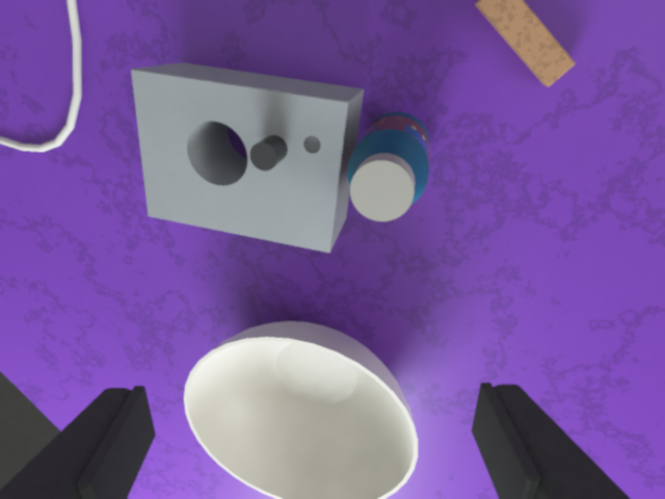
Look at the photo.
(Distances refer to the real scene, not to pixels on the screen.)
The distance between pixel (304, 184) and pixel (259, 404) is 24.8cm.
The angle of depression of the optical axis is 60 degrees.
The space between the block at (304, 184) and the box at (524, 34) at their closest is 7.6cm.
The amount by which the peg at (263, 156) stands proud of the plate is 1.8cm.
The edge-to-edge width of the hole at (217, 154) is 3.8cm.
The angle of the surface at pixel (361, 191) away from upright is 90 degrees.
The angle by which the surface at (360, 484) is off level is 72 degrees.
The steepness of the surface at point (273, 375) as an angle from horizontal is 13 degrees.
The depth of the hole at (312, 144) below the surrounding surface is 0.4cm.
